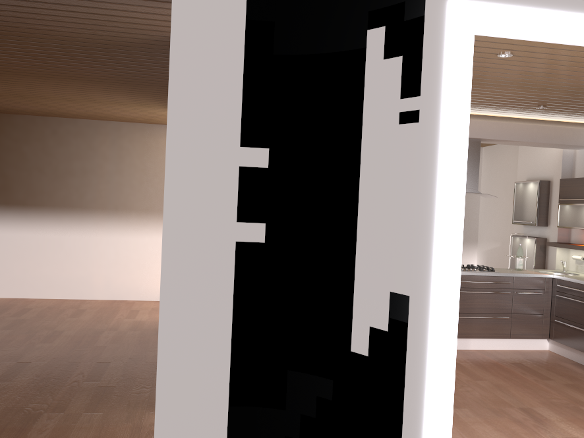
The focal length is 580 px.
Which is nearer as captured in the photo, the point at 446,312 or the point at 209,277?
the point at 209,277

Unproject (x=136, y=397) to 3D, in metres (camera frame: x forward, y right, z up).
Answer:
(4.58, -1.21, -1.40)

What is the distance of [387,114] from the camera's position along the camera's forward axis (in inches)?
114

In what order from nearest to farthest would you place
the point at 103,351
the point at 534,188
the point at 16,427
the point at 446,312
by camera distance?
the point at 446,312 < the point at 16,427 < the point at 103,351 < the point at 534,188

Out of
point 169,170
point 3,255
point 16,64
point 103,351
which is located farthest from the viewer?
point 3,255

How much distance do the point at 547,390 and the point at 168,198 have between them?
13.7 ft

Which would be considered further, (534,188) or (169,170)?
(534,188)

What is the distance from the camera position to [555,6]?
3.01 m

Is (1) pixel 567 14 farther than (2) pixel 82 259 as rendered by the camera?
No

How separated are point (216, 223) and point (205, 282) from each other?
0.28 meters

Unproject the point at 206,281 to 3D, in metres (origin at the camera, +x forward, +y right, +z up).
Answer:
(2.78, -0.40, -0.30)

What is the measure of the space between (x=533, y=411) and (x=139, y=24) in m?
4.15

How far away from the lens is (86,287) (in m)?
8.85

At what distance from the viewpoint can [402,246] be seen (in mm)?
2920

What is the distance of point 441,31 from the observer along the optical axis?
292 centimetres

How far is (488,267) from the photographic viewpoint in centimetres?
679

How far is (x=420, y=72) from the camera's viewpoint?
291 centimetres

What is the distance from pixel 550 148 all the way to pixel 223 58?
610 cm

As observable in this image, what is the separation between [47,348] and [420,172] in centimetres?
461

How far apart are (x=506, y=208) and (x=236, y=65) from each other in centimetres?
713

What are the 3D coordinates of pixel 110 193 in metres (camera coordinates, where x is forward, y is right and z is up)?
(8.86, -2.74, 0.38)

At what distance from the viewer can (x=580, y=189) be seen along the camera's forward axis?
264 inches

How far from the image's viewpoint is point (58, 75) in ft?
18.6
